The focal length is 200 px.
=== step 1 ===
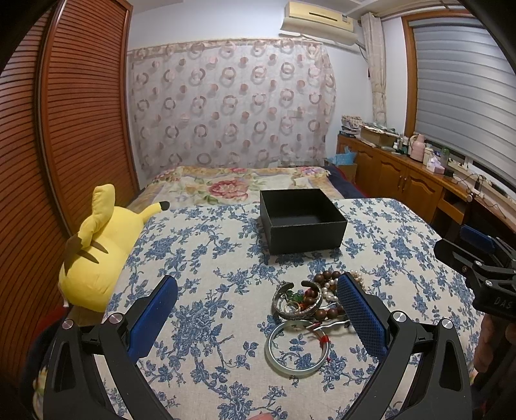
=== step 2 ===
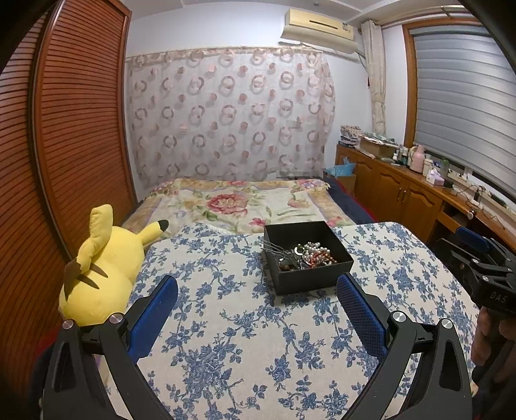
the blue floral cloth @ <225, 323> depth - 0.26 metres
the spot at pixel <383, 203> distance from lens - 1.53 metres
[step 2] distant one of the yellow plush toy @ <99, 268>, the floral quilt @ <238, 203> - the floral quilt
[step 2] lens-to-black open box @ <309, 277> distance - 0.29 metres
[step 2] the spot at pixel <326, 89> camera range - 1.82 metres
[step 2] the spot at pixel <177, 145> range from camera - 1.92 metres
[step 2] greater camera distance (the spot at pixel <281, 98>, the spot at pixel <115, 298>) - the spot at pixel <281, 98>
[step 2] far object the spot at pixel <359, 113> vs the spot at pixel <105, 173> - the spot at pixel <359, 113>
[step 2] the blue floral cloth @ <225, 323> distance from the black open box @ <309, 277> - 0.14 metres
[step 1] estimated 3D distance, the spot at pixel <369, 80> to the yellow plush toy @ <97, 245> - 2.93 metres
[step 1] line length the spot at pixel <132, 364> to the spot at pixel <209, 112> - 2.22 metres
